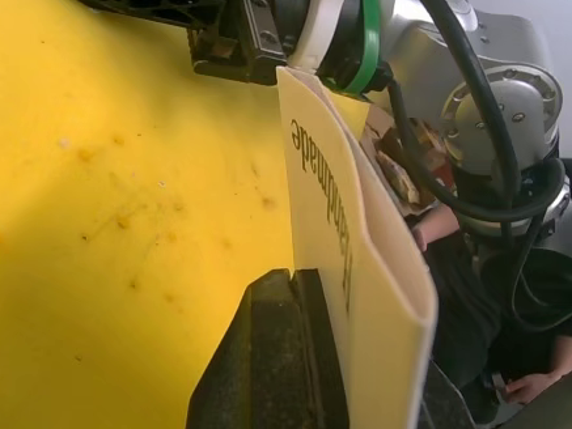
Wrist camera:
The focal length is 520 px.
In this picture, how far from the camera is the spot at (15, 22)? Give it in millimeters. ~167mm.
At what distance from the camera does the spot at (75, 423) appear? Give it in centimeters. ~11.3cm.
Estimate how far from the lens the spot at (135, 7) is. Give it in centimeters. ~19.6cm.
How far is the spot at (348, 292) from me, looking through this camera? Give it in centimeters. ~6.1cm.
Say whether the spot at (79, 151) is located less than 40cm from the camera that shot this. Yes.
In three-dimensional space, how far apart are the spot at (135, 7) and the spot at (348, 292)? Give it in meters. ~0.173m.
